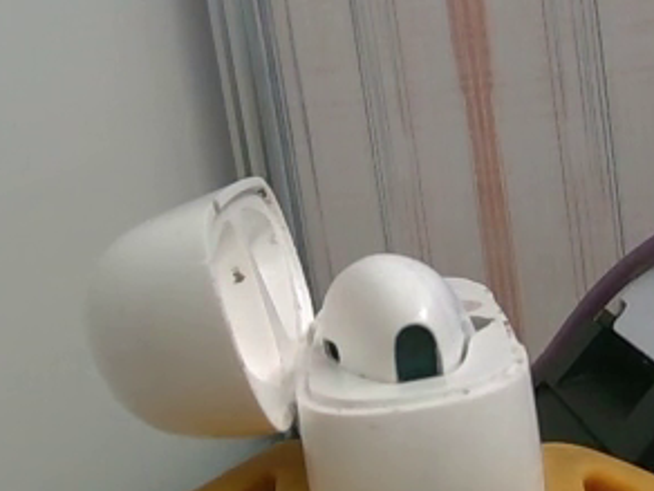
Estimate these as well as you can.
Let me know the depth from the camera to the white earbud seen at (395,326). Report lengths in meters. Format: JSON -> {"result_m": 0.070}
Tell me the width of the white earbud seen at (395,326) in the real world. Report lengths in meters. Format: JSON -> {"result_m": 0.012}
